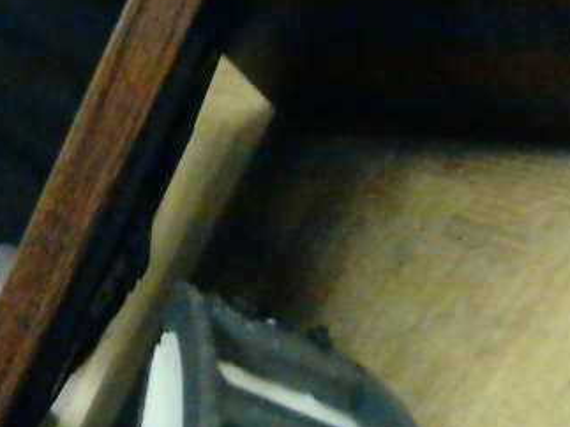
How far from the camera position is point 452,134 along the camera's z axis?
0.221 metres

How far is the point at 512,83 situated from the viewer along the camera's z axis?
17.3cm

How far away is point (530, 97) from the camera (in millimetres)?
174

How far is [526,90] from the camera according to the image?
0.171 m

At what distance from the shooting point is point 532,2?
5.45 inches

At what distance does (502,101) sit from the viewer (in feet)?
0.604

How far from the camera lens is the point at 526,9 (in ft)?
0.466

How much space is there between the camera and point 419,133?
0.238 meters
